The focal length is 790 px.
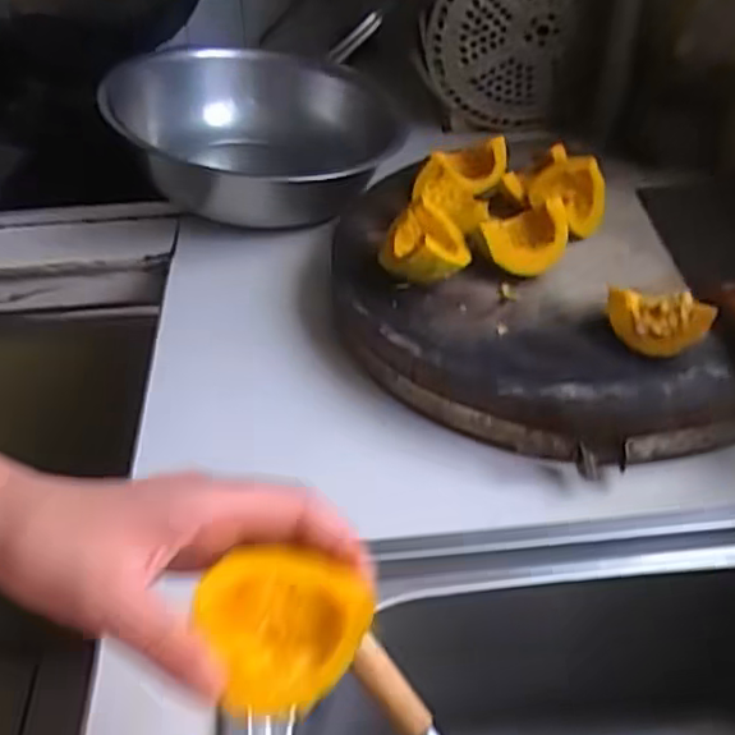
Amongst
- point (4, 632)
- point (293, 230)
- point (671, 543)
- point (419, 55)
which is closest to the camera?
point (671, 543)

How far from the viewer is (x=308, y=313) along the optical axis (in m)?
0.662

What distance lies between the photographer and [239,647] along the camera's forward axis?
287 millimetres

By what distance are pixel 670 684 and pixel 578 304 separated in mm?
267

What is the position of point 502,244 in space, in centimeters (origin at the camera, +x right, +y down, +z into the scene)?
(10.4, -9.4, 60.1)

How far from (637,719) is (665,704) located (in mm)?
23

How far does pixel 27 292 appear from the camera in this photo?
2.439ft

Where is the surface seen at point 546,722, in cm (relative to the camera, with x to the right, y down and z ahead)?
(12.4, 24.6, 54.6)

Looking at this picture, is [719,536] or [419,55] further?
[419,55]

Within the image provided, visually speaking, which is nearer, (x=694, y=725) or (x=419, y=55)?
(x=694, y=725)

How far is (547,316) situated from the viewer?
571mm

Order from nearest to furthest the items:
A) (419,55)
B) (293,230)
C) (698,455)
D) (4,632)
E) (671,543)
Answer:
1. (671,543)
2. (698,455)
3. (293,230)
4. (419,55)
5. (4,632)

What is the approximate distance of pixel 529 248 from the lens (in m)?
0.605

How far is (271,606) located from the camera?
29.4 cm

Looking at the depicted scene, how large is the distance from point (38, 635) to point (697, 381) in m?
1.091

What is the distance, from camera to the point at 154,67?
78.9 centimetres

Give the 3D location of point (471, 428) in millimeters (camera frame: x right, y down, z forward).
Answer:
(70, 41, 531)

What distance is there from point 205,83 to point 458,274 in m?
0.393

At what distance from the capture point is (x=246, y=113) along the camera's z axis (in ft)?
2.827

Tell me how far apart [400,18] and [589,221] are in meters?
0.355

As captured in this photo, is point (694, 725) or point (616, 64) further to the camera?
point (616, 64)

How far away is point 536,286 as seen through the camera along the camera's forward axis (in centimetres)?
58.9

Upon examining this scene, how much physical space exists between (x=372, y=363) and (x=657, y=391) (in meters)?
0.195
